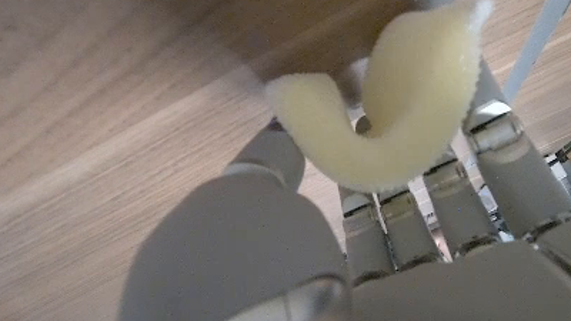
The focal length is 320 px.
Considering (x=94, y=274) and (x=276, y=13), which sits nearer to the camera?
(x=276, y=13)

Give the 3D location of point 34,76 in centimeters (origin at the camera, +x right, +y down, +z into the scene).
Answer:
(-7.3, -2.3, 11.2)

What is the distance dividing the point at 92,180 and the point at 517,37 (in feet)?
0.764

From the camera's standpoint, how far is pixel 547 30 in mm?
168

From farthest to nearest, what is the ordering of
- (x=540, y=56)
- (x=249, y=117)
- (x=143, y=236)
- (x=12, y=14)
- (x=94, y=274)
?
(x=94, y=274) > (x=143, y=236) > (x=540, y=56) > (x=249, y=117) > (x=12, y=14)

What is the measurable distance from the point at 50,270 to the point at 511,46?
32.6 centimetres

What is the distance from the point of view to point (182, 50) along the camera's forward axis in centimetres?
11.6

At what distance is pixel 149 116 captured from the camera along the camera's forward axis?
139 millimetres

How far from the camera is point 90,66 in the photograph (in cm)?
11.3

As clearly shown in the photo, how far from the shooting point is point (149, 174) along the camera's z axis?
6.95 inches

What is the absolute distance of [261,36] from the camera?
0.394ft

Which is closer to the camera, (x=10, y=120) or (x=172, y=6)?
(x=172, y=6)

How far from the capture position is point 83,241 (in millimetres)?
221

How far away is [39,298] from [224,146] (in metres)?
0.226

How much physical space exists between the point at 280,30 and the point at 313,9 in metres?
0.014

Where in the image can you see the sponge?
[384,103]

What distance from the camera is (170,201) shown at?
21.0 cm

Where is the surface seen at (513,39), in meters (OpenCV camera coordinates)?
(0.130, -0.064, 0.165)
